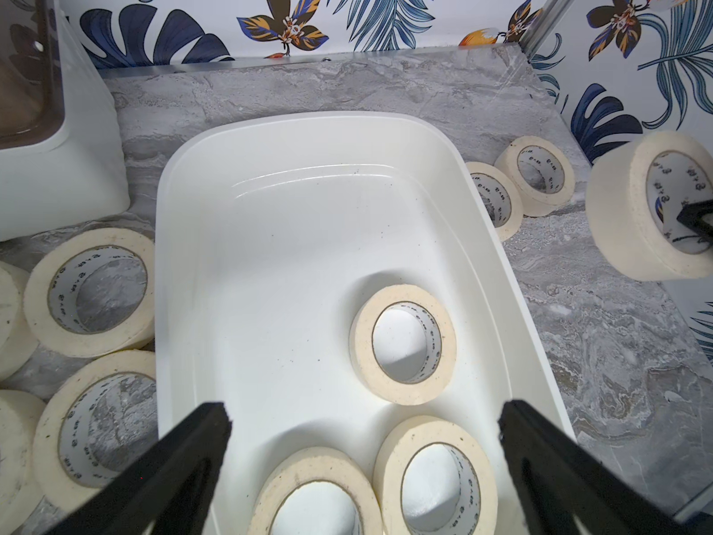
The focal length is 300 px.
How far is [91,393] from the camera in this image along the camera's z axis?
0.27m

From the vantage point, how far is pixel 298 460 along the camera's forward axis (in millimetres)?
282

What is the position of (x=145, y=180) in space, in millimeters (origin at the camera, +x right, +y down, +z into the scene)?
(-254, -99, 363)

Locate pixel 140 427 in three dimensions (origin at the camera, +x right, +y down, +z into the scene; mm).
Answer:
(-202, 140, 295)

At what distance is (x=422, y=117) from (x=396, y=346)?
0.34 meters

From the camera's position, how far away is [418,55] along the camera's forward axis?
0.52 meters

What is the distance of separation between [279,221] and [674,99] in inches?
24.29

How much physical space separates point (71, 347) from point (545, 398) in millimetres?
432

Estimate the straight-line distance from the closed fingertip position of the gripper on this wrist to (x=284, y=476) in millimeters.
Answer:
222

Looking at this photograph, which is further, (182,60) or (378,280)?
(182,60)

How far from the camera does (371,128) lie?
356mm

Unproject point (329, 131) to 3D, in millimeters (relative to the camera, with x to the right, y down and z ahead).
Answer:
(-32, -152, 348)

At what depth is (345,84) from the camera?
465 millimetres

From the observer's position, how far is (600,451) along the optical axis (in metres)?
0.36

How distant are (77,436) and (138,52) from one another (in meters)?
0.44

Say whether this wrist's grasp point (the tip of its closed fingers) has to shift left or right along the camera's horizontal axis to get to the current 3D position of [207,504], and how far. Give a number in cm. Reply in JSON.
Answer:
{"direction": "left", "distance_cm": 4.6}

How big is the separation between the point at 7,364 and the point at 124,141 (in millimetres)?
247

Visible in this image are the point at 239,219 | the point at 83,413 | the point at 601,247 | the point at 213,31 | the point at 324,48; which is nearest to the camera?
the point at 601,247

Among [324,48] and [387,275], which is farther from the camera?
[324,48]

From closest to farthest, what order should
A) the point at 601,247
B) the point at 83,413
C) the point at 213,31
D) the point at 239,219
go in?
the point at 601,247 < the point at 83,413 < the point at 239,219 < the point at 213,31

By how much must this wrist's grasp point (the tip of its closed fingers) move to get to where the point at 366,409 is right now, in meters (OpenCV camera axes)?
(0.009, 0.097, 0.234)

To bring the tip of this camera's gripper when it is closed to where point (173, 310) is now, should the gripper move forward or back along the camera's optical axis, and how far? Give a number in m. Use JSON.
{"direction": "forward", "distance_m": 0.156}

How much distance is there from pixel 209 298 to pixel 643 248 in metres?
0.39

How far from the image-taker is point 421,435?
29.9 cm

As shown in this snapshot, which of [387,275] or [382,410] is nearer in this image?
[382,410]

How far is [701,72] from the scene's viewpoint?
1.304 ft

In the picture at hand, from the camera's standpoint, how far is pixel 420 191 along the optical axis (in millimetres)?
415
